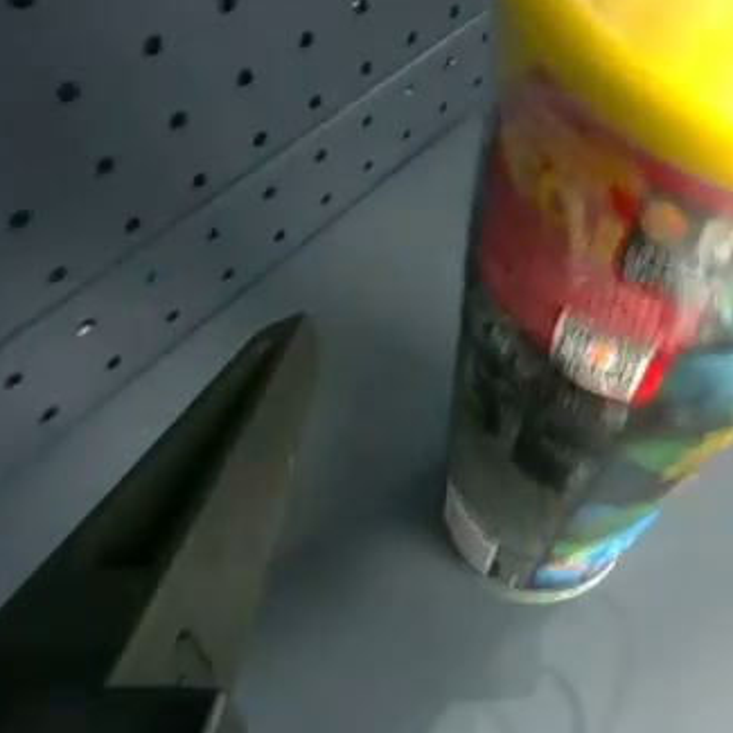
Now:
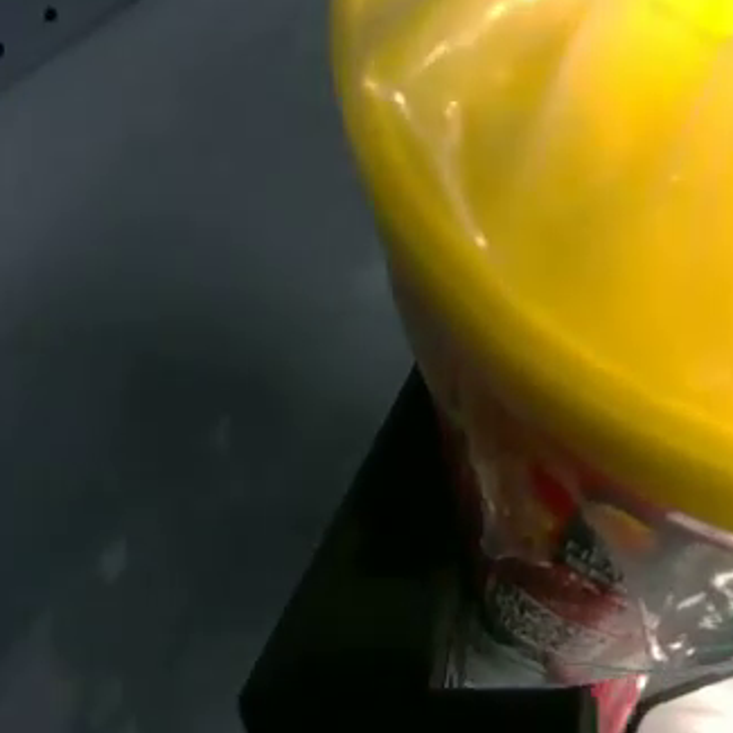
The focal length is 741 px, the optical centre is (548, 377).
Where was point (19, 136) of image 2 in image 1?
[340, 281]
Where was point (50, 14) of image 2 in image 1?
[368, 165]
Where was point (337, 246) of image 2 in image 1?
hidden
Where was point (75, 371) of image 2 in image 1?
[400, 522]
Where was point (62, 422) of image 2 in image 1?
[390, 574]
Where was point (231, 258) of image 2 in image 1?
hidden
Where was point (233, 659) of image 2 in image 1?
out of view
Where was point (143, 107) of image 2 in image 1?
[443, 256]
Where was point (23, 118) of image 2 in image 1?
[342, 263]
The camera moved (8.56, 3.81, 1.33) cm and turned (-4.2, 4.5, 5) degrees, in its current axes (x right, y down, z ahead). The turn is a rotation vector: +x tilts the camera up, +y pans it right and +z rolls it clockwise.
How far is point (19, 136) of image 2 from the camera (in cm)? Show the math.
In image 1: (340, 281)
Lens distortion: small
With the camera's turn undone = (340, 281) rotated by (4.2, -4.5, -5) degrees = (262, 244)
Disparity in x = 262 − 19 = 243 px
Pixels from centre = 262 − 548 = -286 px
Depth = (focal length × move right − pixels from centre × move ahead) / disparity = (741 × 8.56 − (-286) × 1.33) / 243 = (6342.96 − (-380.38)) / 243 = 6723.34 / 243 = 27.7 cm
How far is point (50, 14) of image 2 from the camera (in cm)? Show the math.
In image 1: (368, 165)
Lens distortion: small
With the camera's turn undone = (368, 165) rotated by (4.2, -4.5, -5) degrees = (279, 119)
Disparity in x = 279 − 50 = 229 px
Pixels from centre = 279 − 548 = -269 px
Depth = (focal length × move right − pixels from centre × move ahead) / disparity = (741 × 8.56 − (-269) × 1.33) / 229 = (6342.96 − (-357.77)) / 229 = 6700.73 / 229 = 29.3 cm
